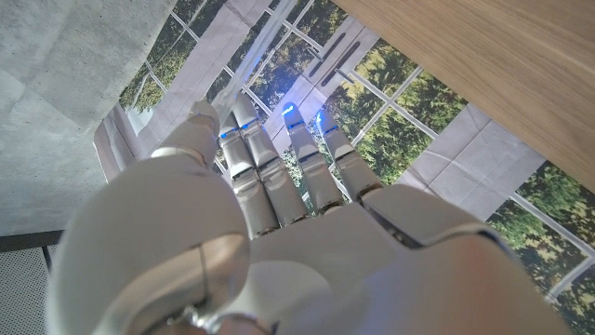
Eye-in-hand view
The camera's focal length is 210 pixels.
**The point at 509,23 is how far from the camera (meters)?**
0.258 m

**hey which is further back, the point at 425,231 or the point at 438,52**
the point at 438,52

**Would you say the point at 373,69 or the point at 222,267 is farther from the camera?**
the point at 373,69

